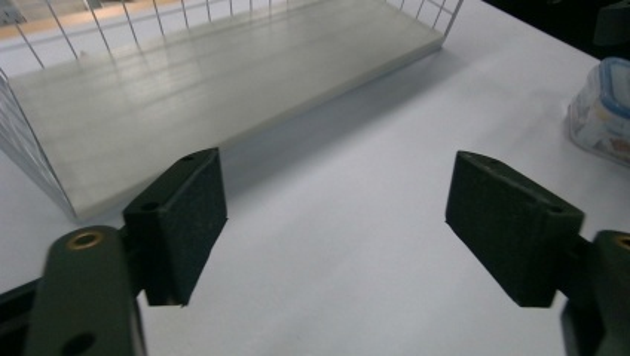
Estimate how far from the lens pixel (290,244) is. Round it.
about 21 centimeters
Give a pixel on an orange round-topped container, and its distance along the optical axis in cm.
no orange round-topped container in view
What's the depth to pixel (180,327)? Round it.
about 17 centimeters
